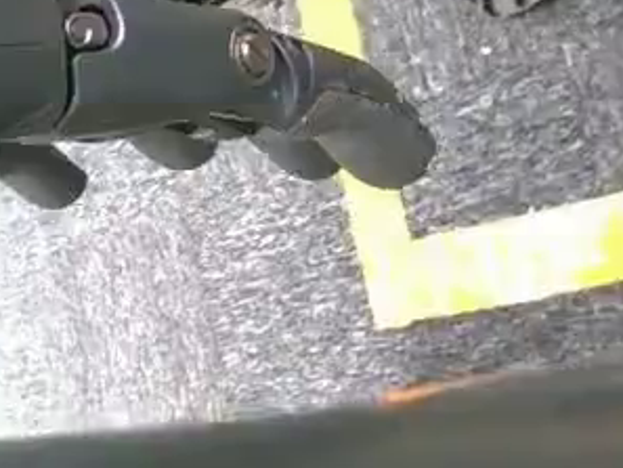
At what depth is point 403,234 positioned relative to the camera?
2.923ft

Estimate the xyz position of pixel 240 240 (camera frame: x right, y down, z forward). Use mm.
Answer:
(-85, 8, 1059)

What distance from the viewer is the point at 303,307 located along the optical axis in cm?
101.0

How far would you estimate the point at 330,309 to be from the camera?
97.7 cm

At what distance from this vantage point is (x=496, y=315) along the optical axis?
0.83m

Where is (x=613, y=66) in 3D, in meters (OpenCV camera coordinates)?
(0.210, -0.118, 0.727)

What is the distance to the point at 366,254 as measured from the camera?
93.0 centimetres

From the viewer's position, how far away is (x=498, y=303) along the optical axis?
0.83 meters

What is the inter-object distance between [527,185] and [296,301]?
1.010 feet

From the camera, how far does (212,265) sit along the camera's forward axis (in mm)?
1109

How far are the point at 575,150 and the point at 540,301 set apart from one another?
12.6 centimetres

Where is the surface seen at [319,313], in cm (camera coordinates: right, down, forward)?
(0.5, 8.6, 99.4)

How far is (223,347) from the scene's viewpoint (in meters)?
1.13

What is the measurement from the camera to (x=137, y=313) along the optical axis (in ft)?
4.12
